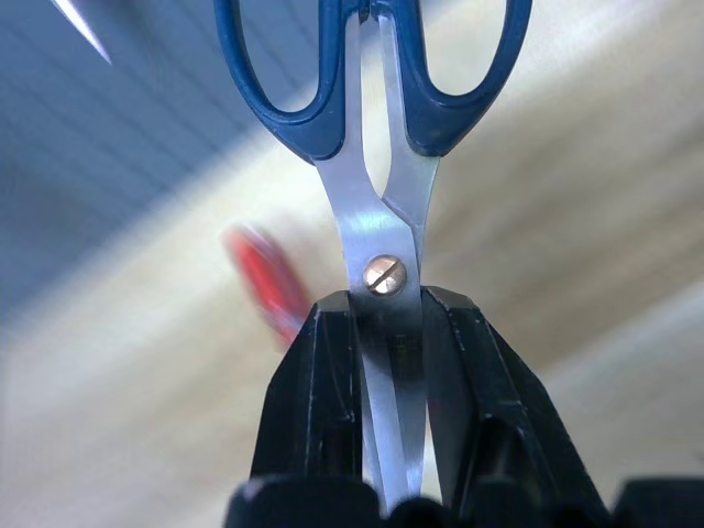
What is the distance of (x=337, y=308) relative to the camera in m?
0.09

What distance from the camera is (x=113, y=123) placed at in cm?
26.7

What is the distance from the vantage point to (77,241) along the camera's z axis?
31.9cm

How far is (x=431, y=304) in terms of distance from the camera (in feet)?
0.30

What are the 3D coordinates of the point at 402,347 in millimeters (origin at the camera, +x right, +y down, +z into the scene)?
(12, 19, 101)

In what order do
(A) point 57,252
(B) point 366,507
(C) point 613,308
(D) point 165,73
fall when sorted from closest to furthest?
(B) point 366,507
(C) point 613,308
(D) point 165,73
(A) point 57,252

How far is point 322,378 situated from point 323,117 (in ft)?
0.18

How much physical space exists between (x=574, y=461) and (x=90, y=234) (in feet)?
1.13

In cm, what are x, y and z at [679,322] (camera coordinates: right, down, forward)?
(13.1, 2.3, 17.2)

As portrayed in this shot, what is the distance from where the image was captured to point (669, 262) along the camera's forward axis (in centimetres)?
17.8

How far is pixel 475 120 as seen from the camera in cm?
9.0

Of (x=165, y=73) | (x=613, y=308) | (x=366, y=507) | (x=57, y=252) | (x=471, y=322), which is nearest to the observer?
(x=366, y=507)

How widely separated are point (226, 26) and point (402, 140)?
4.4cm

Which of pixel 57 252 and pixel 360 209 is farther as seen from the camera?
pixel 57 252

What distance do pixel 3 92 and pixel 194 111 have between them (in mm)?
99

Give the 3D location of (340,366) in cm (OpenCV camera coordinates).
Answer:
(-0.2, 1.7, 7.2)

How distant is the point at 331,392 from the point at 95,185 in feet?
0.96

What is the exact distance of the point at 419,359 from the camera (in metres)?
0.10

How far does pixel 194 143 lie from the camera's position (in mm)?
290

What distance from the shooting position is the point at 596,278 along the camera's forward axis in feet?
0.62

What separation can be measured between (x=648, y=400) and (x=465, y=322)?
0.14 metres

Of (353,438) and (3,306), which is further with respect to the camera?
(3,306)

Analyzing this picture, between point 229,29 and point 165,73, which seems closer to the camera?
point 229,29
